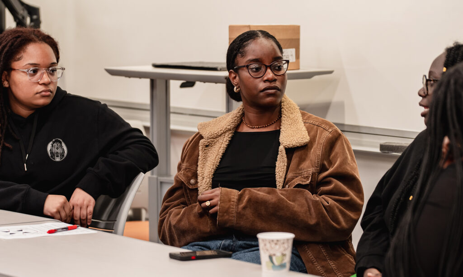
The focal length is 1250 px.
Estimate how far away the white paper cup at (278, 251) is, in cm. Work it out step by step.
Endpoints: (275, 231), (275, 276)
Actual size: about 10.4 cm
Apparent size = 276 - 231 = 45 px
Distance from the camera = focal length * actual size / apparent size = 1250 * 10.4 / 45 = 288.9 cm
